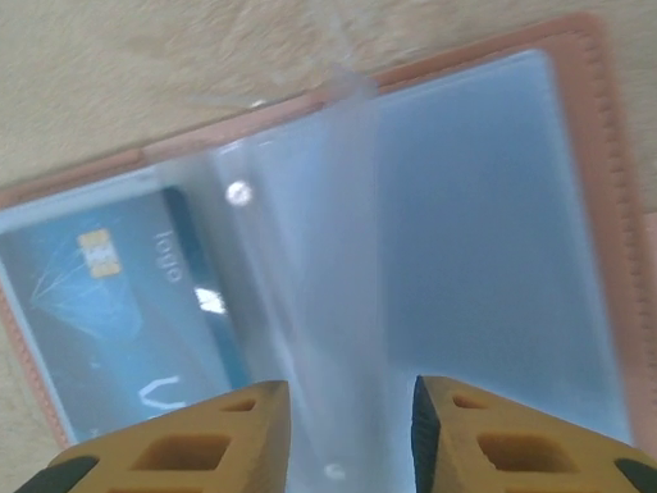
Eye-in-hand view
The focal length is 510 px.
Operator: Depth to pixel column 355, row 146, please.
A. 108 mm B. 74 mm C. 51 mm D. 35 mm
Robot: A
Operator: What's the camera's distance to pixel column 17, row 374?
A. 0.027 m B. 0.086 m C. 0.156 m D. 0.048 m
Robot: C
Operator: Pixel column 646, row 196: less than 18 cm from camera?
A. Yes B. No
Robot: A
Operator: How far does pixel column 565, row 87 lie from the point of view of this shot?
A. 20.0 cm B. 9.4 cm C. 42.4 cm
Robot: B
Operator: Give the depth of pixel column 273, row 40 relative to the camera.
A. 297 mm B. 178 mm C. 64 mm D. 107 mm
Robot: D
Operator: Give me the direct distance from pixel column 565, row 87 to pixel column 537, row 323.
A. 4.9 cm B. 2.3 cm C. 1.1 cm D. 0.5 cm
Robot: A
